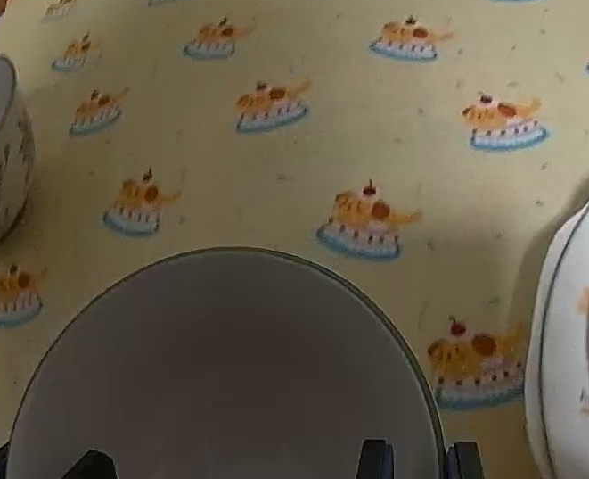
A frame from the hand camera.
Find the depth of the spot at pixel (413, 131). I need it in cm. Around 25.1 centimetres.
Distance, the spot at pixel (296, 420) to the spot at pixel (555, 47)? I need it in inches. Around 9.2 inches.
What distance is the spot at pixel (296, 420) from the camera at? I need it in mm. Around 156 millimetres.
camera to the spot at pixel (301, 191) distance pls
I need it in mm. Around 249 millimetres.
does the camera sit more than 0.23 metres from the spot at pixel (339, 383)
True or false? False.
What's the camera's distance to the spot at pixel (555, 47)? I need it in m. Around 0.259 metres.
